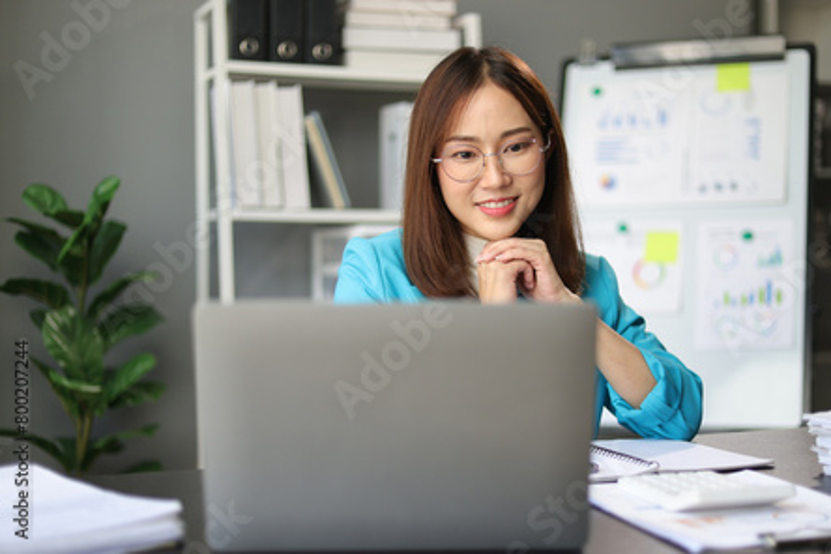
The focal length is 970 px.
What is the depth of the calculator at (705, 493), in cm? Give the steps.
Edge pixels: (630, 495), (793, 485)
Actual span ~ 17.4 cm
Span in pixels = sqrt((793 - 630)**2 + (495 - 485)**2) = 163 px
Distance from the camera = focal length * actual span / span in pixels = 970 * 17.4 / 163 = 103.5 cm
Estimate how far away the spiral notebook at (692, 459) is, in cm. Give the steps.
Edge pixels: (590, 469), (772, 461)
Actual span ~ 23.6 cm
Span in pixels = sqrt((772 - 590)**2 + (469 - 461)**2) = 182 px
Distance from the camera = focal length * actual span / span in pixels = 970 * 23.6 / 182 = 125.8 cm
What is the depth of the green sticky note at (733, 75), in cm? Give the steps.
Edge pixels: (716, 77), (750, 77)
Actual span ~ 10.7 cm
Span in pixels = 750 - 716 = 34 px
Distance from the camera = focal length * actual span / span in pixels = 970 * 10.7 / 34 = 305.3 cm
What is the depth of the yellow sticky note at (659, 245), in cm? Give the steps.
Edge pixels: (644, 247), (678, 247)
Actual span ~ 11.0 cm
Span in pixels = 678 - 644 = 34 px
Distance from the camera = focal length * actual span / span in pixels = 970 * 11.0 / 34 = 313.8 cm
